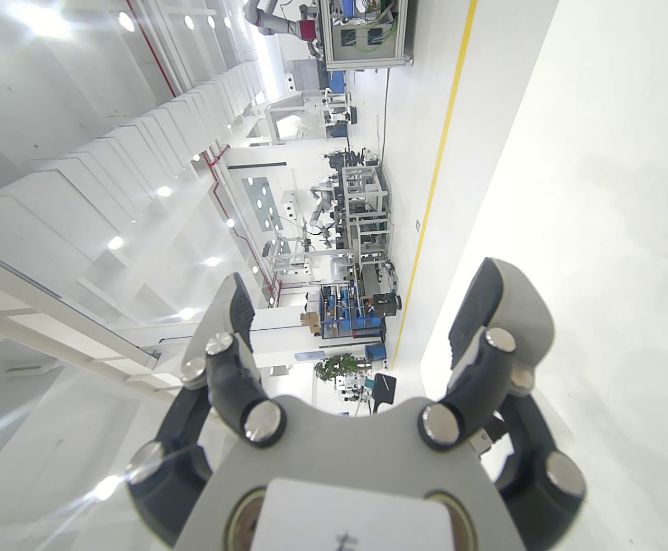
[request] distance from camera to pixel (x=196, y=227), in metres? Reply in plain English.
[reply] Measured from the camera, pixel (x=196, y=227) is 5.092 metres away.
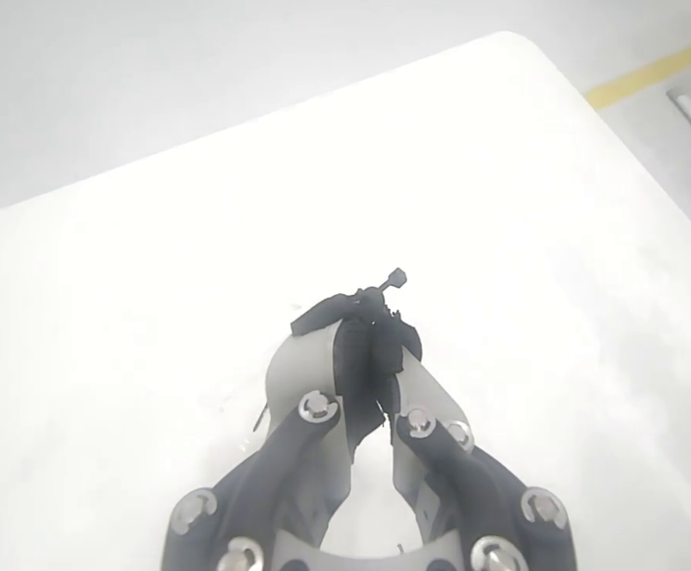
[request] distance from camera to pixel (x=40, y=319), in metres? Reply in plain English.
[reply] Measured from the camera, pixel (x=40, y=319) is 0.270 metres away.
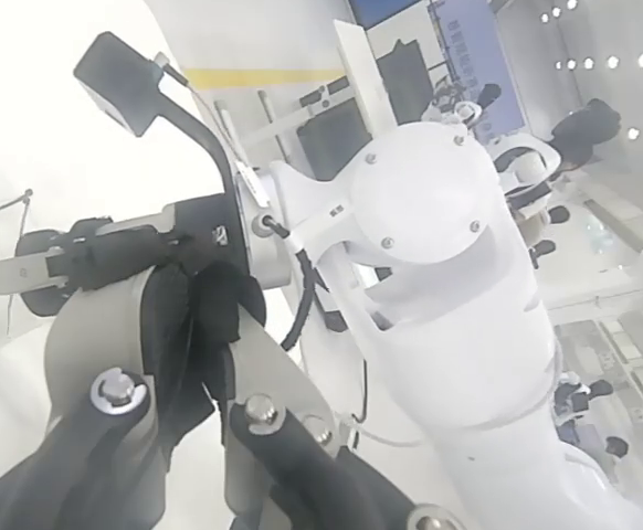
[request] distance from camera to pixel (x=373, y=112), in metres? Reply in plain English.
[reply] Measured from the camera, pixel (x=373, y=112) is 2.286 metres away.
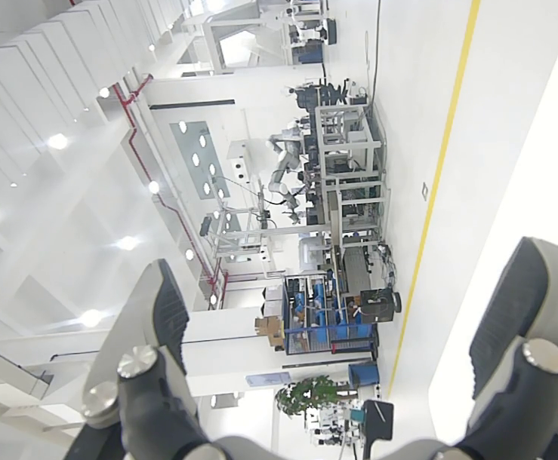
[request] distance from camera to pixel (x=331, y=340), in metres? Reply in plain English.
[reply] Measured from the camera, pixel (x=331, y=340) is 5.339 metres away.
